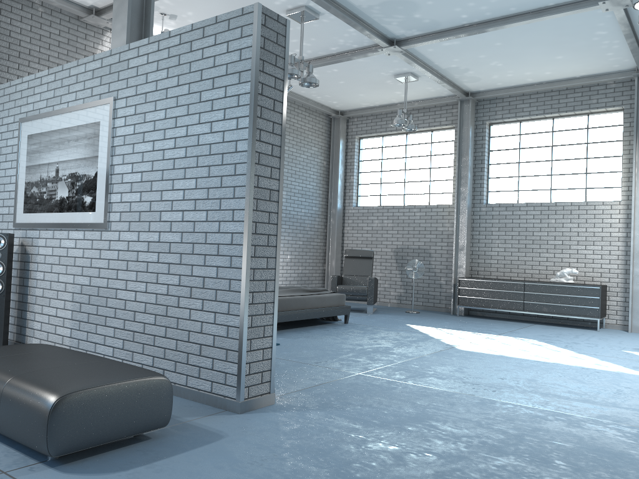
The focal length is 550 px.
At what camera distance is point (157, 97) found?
3.93m

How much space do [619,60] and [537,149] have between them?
196 centimetres

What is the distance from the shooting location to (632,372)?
204 inches

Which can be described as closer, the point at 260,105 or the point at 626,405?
the point at 260,105

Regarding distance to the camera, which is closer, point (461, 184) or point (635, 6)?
point (635, 6)

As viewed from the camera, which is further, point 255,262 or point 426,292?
point 426,292

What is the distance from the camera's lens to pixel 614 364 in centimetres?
553

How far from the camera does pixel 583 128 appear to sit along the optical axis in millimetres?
9199

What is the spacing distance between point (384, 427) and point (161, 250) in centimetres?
189

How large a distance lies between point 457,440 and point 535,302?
21.1ft

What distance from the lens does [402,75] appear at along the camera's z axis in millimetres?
9072

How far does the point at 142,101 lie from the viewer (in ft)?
13.2

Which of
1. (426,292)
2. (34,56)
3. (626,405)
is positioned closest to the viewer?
(626,405)

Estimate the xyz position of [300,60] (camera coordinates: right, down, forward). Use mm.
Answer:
(-238, -2244, 6922)

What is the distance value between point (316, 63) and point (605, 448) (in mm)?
6906

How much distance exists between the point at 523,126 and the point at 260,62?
7.58m

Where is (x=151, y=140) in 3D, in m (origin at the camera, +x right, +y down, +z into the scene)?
(-1.20, -0.71, 3.95)

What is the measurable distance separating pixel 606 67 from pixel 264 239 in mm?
7318

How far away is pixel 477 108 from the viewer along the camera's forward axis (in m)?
10.1

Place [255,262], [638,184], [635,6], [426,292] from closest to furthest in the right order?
1. [255,262]
2. [635,6]
3. [638,184]
4. [426,292]

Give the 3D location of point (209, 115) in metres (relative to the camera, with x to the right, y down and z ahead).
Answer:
(-0.71, -0.81, 3.60)

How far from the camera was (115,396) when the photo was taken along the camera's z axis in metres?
2.60

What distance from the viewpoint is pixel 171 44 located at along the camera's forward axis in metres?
3.87
